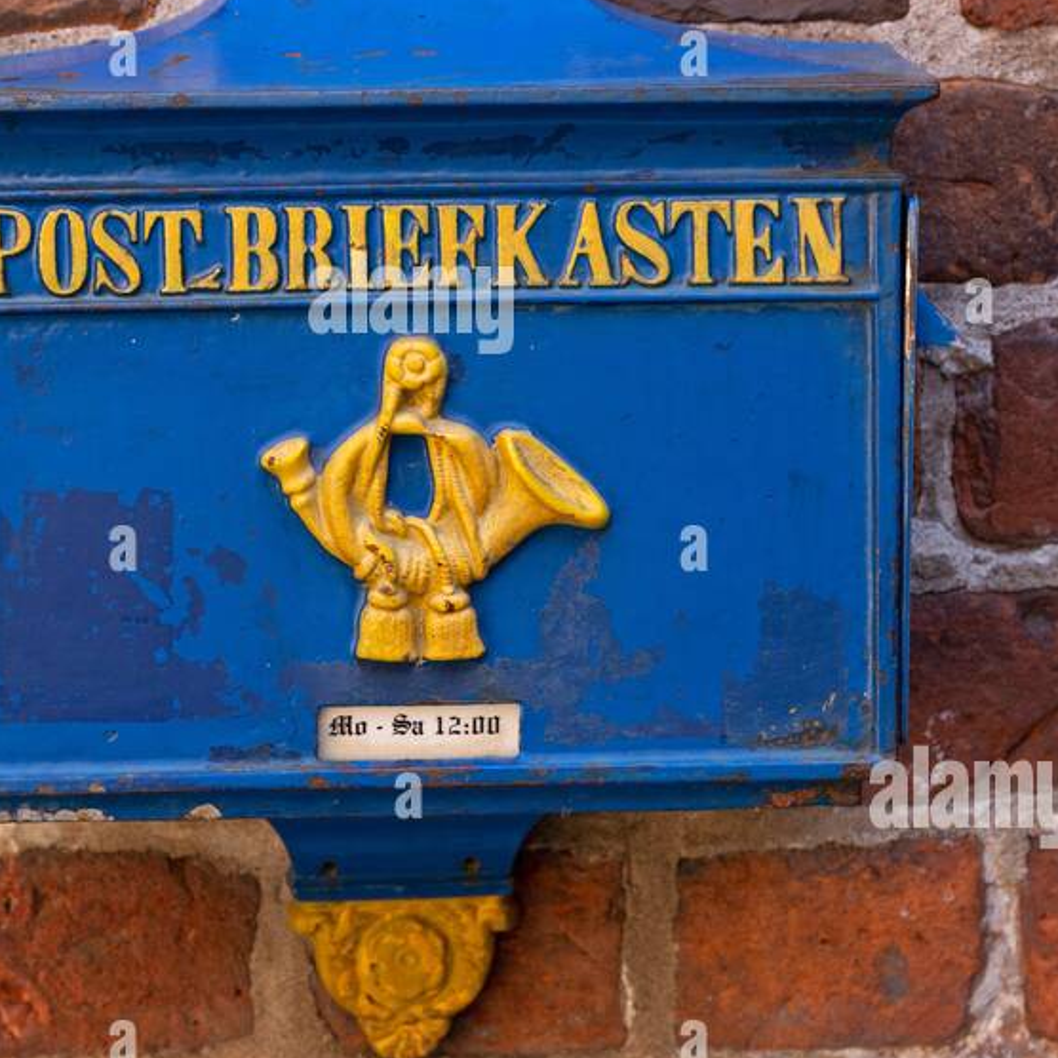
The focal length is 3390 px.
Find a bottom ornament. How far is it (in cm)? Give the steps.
Location: (404, 963)
Edges: (318, 965), (495, 956)
Span in pixels = √((495 − 318)² + (965 − 956)²) = 177 px
Physical span ≈ 6.5 cm
Depth = focal length × physical span / span in pixels = 3390 × 6.5 / 177 = 124.5 cm
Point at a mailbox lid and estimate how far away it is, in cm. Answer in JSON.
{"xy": [410, 16], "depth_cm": 114.7}
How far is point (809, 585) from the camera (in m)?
1.118
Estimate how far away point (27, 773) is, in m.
1.111
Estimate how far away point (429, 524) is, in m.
1.105
